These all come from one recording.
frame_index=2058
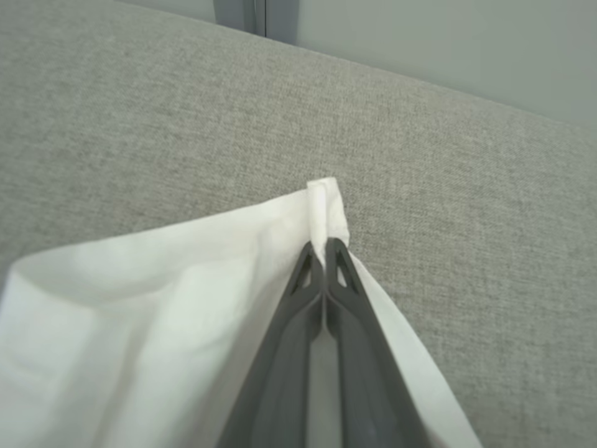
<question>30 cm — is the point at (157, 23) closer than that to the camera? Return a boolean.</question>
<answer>True</answer>
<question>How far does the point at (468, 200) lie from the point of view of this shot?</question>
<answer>12.5 cm</answer>
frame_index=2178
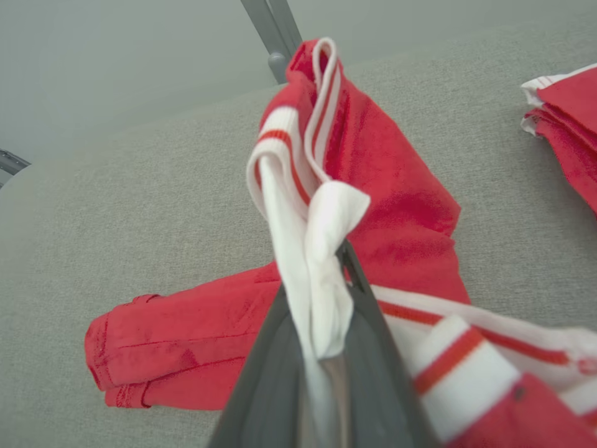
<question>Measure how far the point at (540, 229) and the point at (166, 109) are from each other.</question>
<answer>83.1 cm</answer>
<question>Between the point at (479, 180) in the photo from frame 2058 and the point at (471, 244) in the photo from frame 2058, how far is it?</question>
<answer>3.2 cm</answer>
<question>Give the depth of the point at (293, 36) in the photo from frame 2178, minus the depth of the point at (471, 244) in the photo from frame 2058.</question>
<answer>47.6 cm</answer>
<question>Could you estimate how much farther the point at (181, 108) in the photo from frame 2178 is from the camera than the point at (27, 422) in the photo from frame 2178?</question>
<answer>49.4 cm</answer>
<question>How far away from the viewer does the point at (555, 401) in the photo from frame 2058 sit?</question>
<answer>10.0 cm</answer>
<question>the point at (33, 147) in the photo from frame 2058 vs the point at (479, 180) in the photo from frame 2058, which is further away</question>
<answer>The point at (479, 180) in the photo from frame 2058</answer>
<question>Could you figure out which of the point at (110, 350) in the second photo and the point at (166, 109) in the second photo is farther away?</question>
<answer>The point at (166, 109) in the second photo</answer>
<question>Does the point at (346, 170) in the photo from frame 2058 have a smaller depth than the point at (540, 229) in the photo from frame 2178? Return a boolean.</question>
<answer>True</answer>
